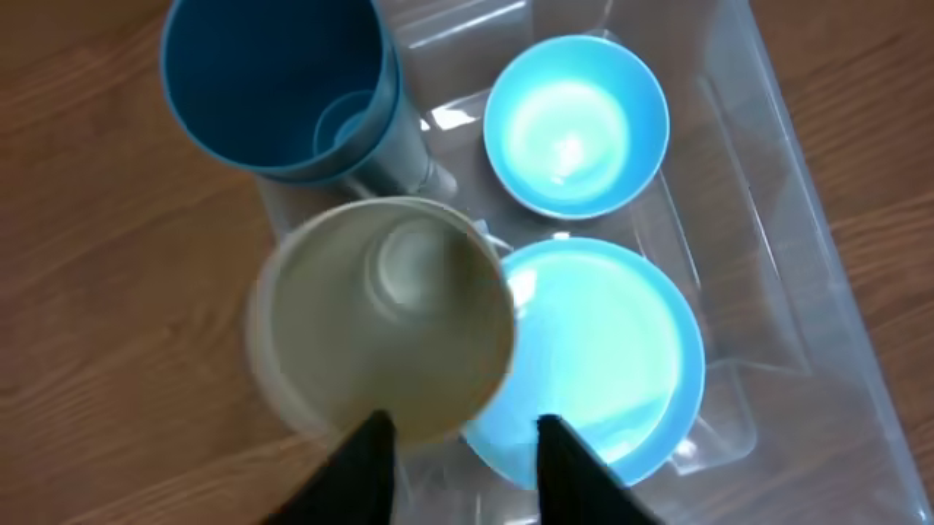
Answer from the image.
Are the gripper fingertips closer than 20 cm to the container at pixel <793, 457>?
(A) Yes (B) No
B
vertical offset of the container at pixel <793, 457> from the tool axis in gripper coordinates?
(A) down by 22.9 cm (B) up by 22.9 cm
A
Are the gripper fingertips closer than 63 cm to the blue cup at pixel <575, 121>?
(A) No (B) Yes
B
